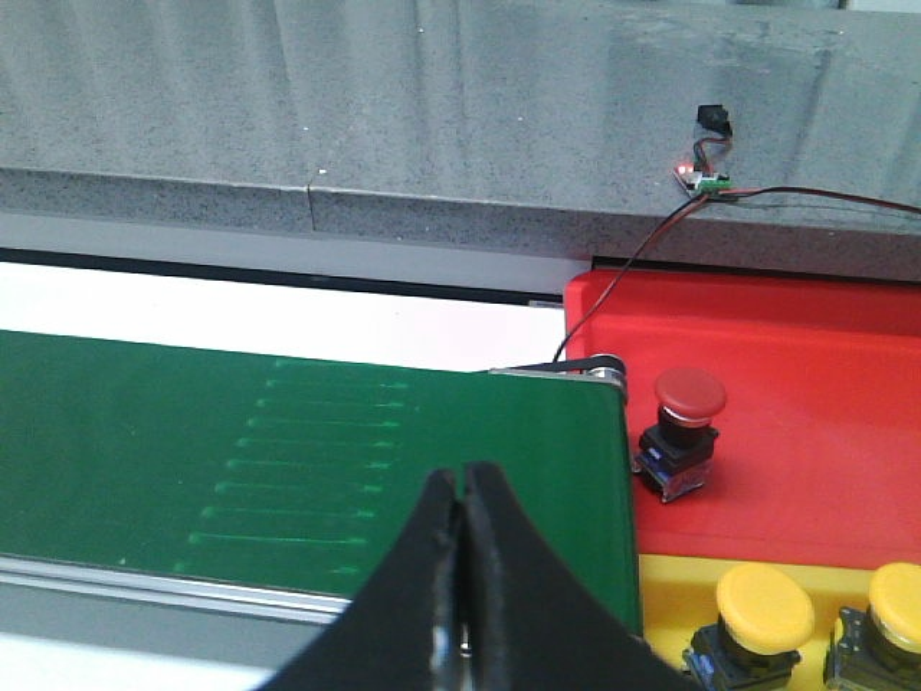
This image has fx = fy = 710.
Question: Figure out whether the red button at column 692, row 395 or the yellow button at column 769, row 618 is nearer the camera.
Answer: Measured from the camera, the closer of the yellow button at column 769, row 618 and the red button at column 692, row 395 is the yellow button.

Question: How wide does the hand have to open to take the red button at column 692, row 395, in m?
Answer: The estimated width of the red button at column 692, row 395 is 0.037 m.

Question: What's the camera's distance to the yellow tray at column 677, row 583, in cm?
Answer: The yellow tray at column 677, row 583 lies at roughly 35.5 cm from the camera.

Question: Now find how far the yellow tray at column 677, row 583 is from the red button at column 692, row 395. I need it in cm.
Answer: The actual distance between the red button at column 692, row 395 and the yellow tray at column 677, row 583 is close to 9.9 cm.

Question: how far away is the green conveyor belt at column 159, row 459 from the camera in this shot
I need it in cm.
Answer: The distance between the lens and the green conveyor belt at column 159, row 459 is 35.9 cm.

